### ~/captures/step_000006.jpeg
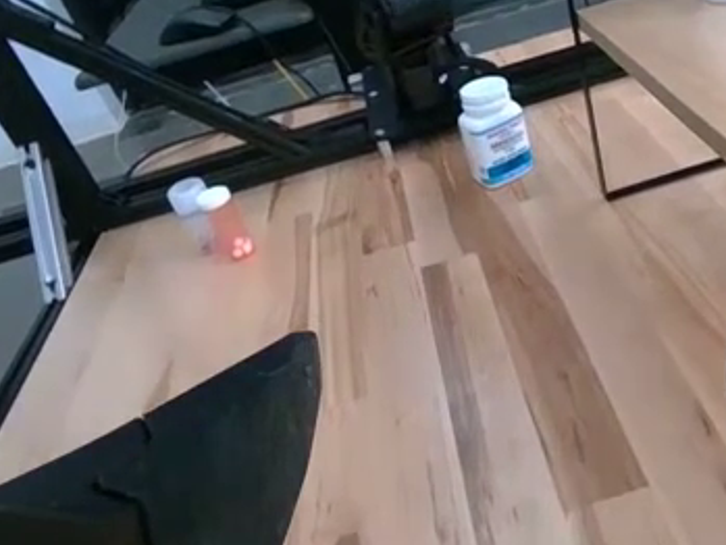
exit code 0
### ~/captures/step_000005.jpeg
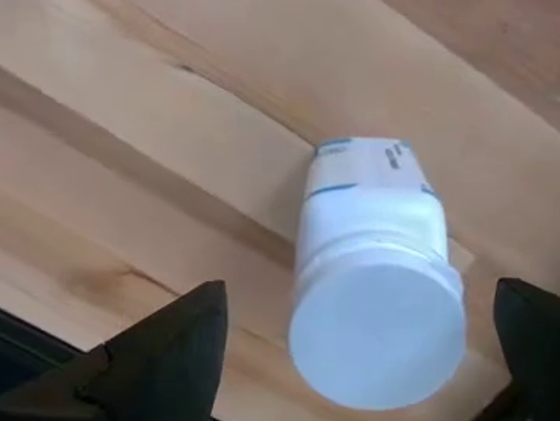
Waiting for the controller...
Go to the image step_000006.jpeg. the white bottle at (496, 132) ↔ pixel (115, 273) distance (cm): 36.7
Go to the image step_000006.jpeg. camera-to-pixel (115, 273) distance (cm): 64.9
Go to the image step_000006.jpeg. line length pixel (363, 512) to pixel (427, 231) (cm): 24.7
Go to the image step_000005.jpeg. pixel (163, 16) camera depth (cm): 16.3
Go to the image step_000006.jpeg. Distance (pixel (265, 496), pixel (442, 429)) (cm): 30.2
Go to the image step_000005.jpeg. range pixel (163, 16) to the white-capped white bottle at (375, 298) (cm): 11.6
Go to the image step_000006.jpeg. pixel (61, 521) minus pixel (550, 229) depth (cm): -43.5
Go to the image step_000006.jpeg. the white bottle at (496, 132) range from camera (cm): 52.9
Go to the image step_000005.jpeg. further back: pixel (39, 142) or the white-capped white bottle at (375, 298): pixel (39, 142)
